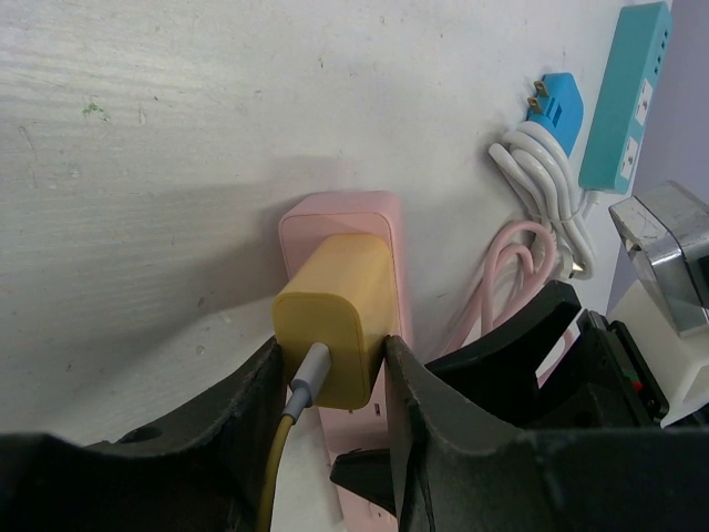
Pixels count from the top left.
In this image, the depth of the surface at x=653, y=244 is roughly 13 centimeters.
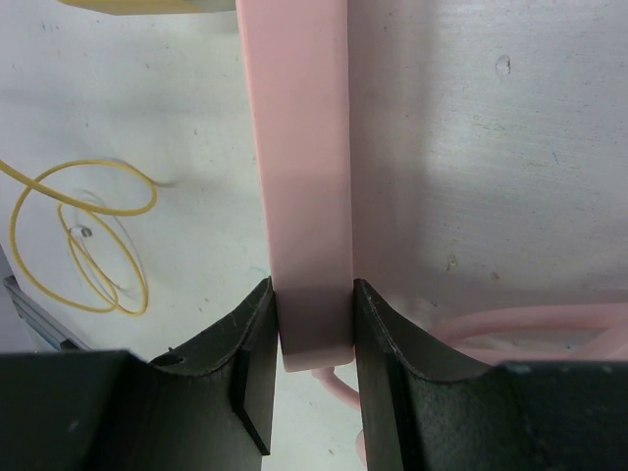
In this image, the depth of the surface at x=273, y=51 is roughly 10 centimeters.
